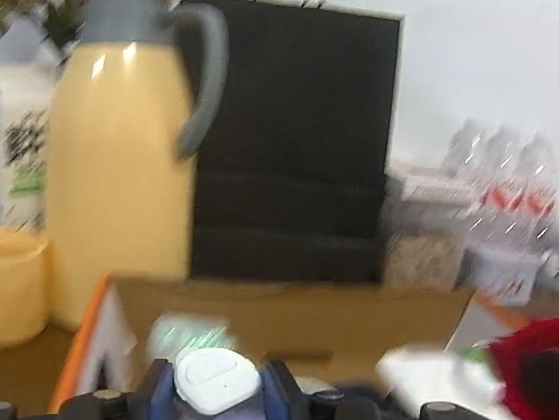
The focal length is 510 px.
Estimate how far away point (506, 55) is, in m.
0.63
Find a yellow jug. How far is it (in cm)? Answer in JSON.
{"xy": [127, 131], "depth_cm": 40.2}
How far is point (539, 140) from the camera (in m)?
0.65
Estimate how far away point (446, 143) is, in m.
0.67
